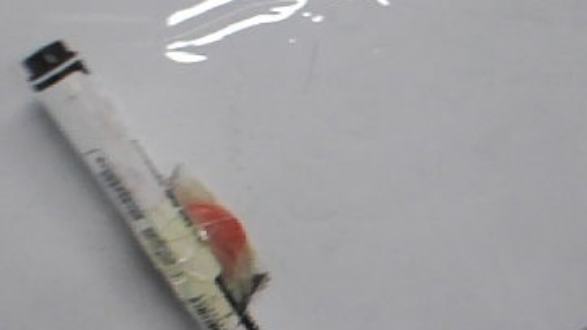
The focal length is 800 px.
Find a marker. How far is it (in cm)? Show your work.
Pixel: (85, 114)
Endpoints: (144, 251), (189, 219)
Size in the image = sqrt((189 - 144)^2 + (251 - 219)^2) = 55 px
Physical size: about 1.6 cm
Depth = focal length * physical size / size in the image = 800 * 1.6 / 55 = 23.3 cm
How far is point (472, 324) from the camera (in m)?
0.286
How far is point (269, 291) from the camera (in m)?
0.267
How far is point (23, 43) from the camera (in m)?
0.233
